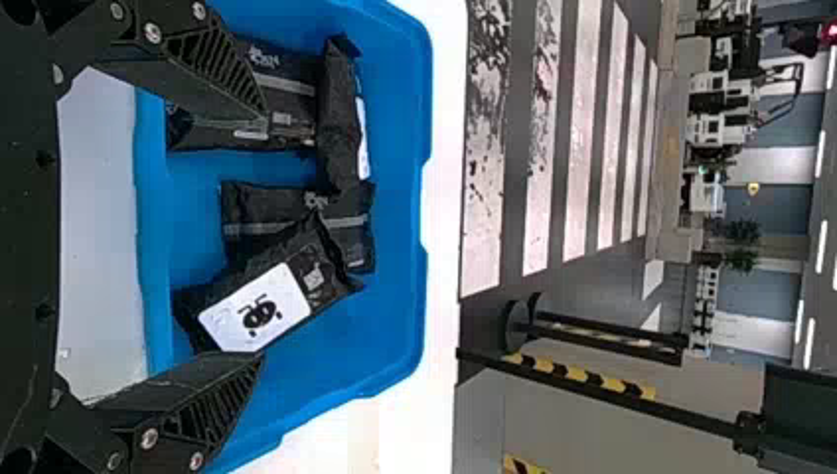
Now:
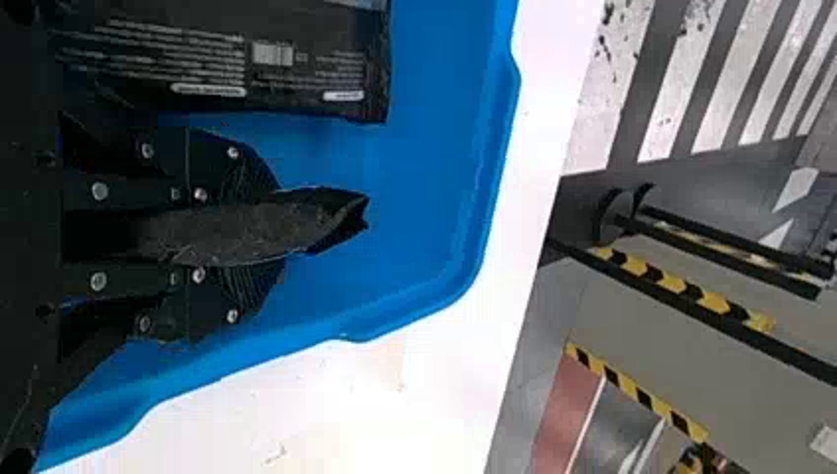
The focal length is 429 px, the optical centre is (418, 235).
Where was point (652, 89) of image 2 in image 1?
[519, 217]
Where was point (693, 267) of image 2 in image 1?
[590, 357]
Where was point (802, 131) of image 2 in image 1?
[640, 232]
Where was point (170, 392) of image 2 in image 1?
[289, 427]
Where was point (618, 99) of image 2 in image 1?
[496, 228]
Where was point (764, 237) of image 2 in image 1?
[644, 322]
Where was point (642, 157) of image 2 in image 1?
[526, 270]
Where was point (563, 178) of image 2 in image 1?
[464, 299]
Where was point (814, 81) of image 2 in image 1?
[634, 195]
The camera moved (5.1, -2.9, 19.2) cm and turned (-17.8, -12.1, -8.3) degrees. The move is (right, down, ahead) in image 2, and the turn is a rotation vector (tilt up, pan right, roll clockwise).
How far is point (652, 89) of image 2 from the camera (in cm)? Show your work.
In image 1: (519, 217)
Lens distortion: small
Without the rotation = (519, 217) rotated by (17.8, 12.1, 8.3) degrees = (644, 95)
Disparity in x = 644 − 652 = -8 px, too small to triangulate
Depth by eye ≈ 204.2 cm
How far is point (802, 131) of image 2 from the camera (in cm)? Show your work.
In image 1: (640, 232)
Lens distortion: small
Without the rotation = (640, 232) rotated by (17.8, 12.1, 8.3) degrees = (793, 130)
Disparity in x = 793 − 802 = -9 px, too small to triangulate
Depth by eye ≈ 449.3 cm
